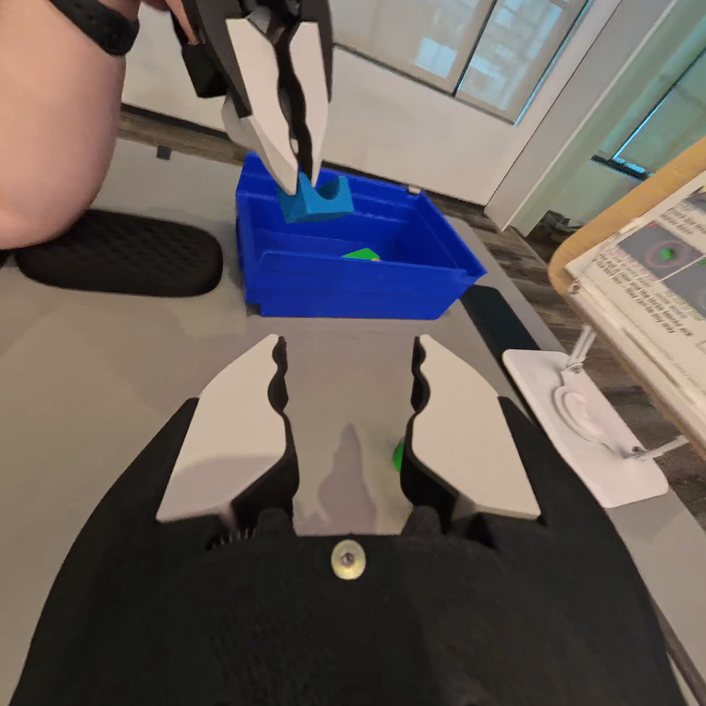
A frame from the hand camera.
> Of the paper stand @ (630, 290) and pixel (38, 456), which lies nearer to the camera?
Going with pixel (38, 456).
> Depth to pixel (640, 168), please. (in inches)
Around 133.9 inches.
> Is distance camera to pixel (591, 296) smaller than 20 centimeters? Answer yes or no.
no
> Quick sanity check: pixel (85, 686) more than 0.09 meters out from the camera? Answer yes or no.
no
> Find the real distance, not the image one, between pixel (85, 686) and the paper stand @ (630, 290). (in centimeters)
It comes to 44.0 centimeters.
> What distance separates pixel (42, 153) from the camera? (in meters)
It's 0.248 meters away.
